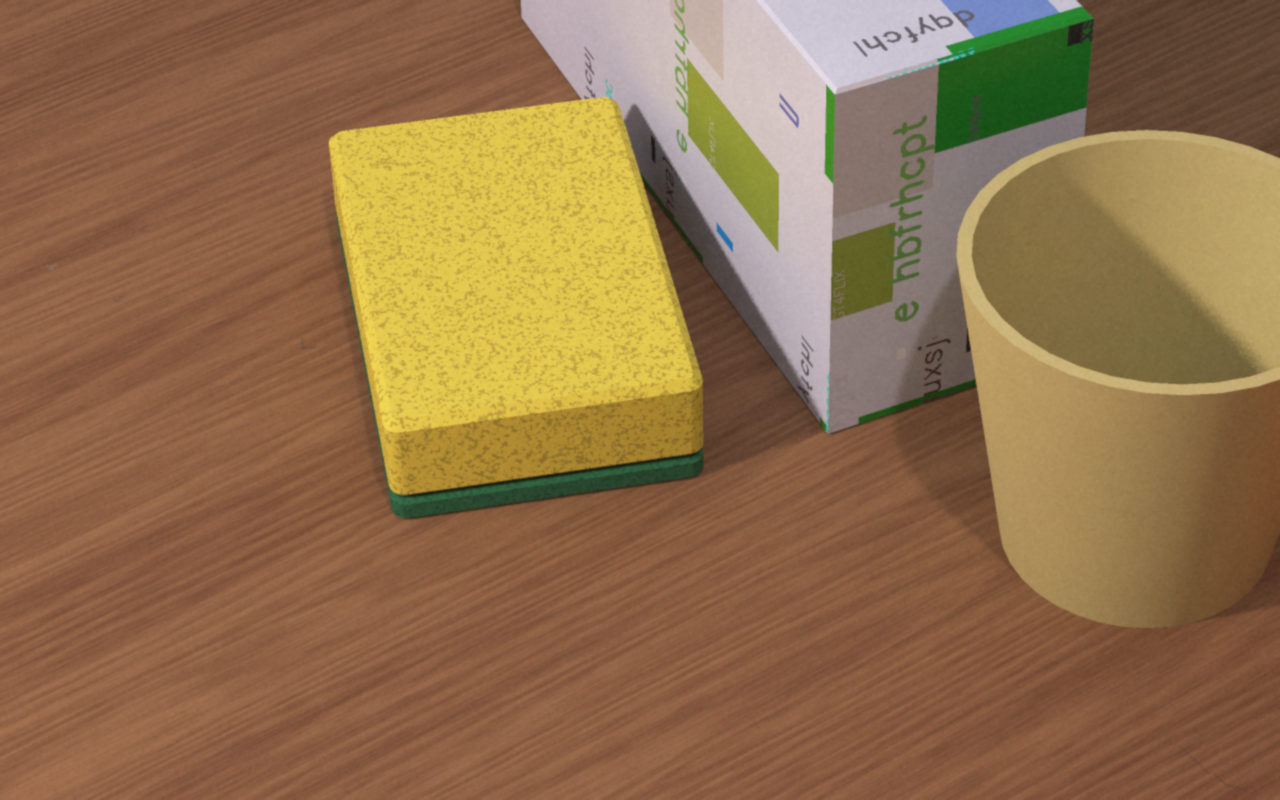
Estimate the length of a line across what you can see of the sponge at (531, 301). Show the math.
True span ≈ 7.0 cm
Endpoints: (357, 327), (672, 281)
Span in the image = √((672 - 357)² + (327 - 281)²) = 318 px
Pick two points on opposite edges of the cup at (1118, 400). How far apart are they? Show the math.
True span ≈ 10.2 cm
Endpoints: (1118, 132), (1118, 625)
Span in the image = 625 - 132 = 493 px
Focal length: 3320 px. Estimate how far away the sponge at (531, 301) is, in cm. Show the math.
Distance = focal length × true span / span in the image = 3320 × 7.0 / 318 = 73.1 cm
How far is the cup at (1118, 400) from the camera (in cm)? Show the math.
Distance = focal length × true span / span in the image = 3320 × 10.2 / 493 = 68.7 cm
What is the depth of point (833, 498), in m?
0.719
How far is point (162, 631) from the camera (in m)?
0.694
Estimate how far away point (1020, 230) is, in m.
0.686
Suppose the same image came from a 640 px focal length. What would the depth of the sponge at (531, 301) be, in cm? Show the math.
Distance = focal length × true span / span in the image = 640 × 7.0 / 318 = 14.1 cm
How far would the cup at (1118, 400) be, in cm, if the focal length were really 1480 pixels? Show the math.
Distance = focal length × true span / span in the image = 1480 × 10.2 / 493 = 30.6 cm
